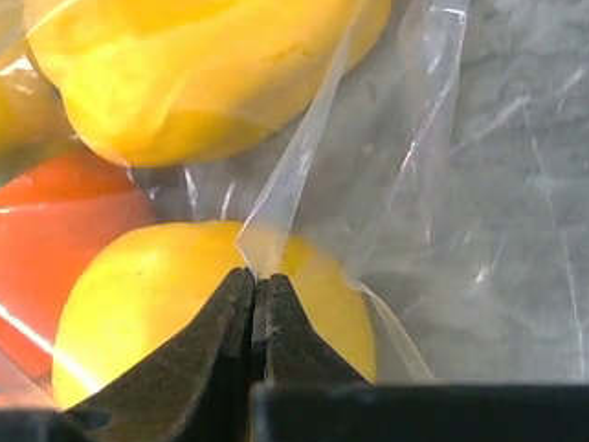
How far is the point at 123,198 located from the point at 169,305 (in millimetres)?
49

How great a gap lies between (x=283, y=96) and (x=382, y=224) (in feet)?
0.15

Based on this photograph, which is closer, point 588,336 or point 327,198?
point 588,336

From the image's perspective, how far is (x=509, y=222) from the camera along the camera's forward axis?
0.604 feet

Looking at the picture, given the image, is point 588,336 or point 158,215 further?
point 158,215

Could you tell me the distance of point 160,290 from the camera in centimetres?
17.9

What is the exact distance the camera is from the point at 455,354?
195mm

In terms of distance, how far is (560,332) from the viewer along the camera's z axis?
17.8cm

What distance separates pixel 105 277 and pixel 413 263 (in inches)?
3.27

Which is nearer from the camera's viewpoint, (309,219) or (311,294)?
(311,294)

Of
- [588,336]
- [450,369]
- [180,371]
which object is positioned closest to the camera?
[180,371]

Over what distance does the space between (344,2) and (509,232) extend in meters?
0.07

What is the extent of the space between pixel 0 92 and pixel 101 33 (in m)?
0.05

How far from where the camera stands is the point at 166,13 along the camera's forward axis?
0.18m

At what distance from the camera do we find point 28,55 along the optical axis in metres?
0.20

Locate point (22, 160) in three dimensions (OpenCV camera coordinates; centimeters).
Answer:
(-8.4, -1.9, 22.1)

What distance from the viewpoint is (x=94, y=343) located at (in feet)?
0.59

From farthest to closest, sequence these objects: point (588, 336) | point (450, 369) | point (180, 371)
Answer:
1. point (450, 369)
2. point (588, 336)
3. point (180, 371)

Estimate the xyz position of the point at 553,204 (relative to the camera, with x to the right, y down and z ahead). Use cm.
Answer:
(6.3, -0.4, 17.7)

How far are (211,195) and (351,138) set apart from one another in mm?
46

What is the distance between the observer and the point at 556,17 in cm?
17.4

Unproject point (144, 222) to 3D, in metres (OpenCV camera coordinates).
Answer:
(-0.044, 0.000, 0.210)

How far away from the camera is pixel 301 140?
0.20m
